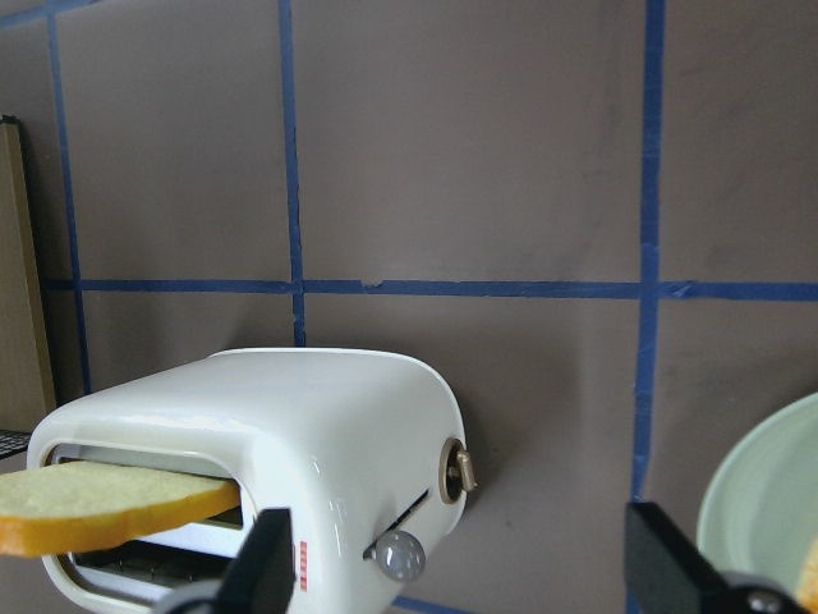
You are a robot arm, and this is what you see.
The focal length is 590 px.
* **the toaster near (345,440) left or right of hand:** left
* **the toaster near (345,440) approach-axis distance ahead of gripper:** 0.12 meters
